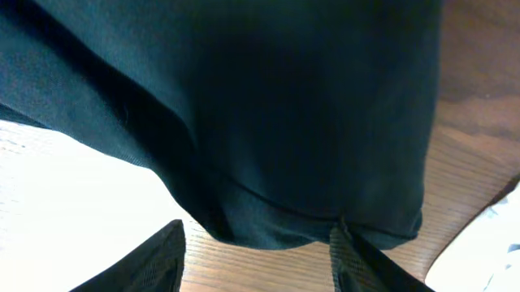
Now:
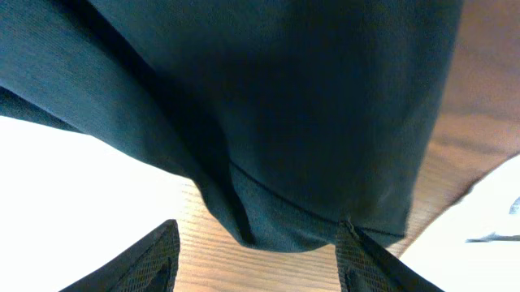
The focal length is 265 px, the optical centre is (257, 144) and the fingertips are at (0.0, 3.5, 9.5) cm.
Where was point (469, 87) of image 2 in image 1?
[495, 65]
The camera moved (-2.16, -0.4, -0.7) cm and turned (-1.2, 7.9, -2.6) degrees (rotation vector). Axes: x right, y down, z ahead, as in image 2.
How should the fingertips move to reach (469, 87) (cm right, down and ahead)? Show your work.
Match in image 1: (495, 65)
Lens distortion: small
With the camera's turn undone = (495, 65) rotated by (1.2, -7.9, 2.6) degrees = (440, 77)
Shift in x = 440 - 469 = -29 px
Pixels from centre = 440 - 257 = 183 px
Depth = (focal length · move right - pixels from centre · move ahead) / shift = (265 · (-2.16) - 183 · (-0.7)) / (-29) = (-572.4 - (-128.1)) / (-29) = -444.3 / (-29) = 15.3 cm
Right of the camera ≈ 12.4 cm
Down from the camera ≈ -3.4 cm
From the fingertips = (right, down, depth) - fingertips = (12.4, -3.4, 15.3) - (0.0, 3.5, 9.5) = (12.4, -6.9, 5.8) cm
Between the fingers? no
